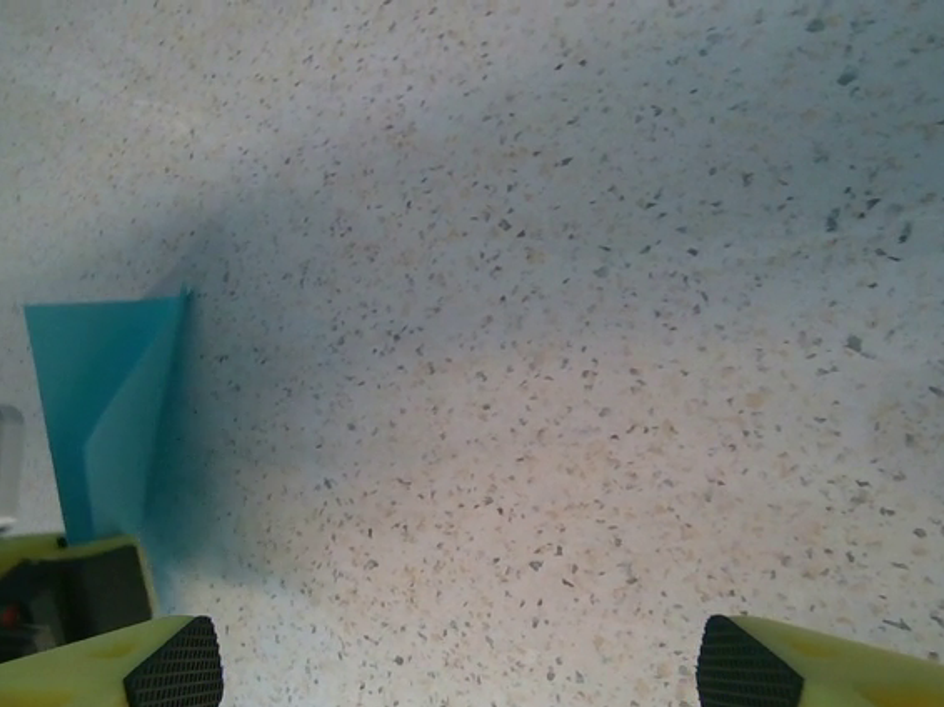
1. Is the paper plane near (105, 417) leftwards compared to the claw?
Yes.
2. In the direction the gripper is pointing, how far off is the paper plane near (105, 417)?
18.8 centimetres.
